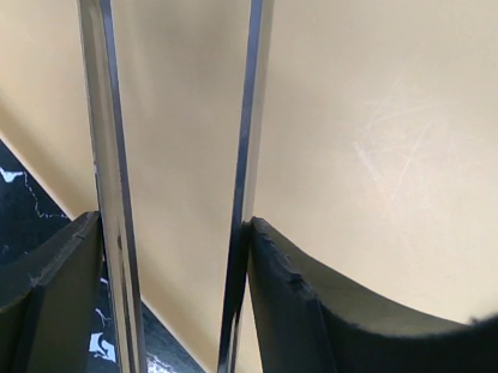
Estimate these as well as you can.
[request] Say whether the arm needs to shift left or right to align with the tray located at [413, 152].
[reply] right
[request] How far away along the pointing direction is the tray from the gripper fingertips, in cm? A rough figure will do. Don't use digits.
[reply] three centimetres
